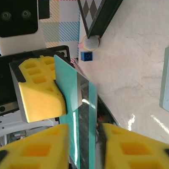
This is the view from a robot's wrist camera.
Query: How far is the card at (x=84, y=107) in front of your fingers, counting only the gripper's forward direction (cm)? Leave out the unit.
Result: 0.6
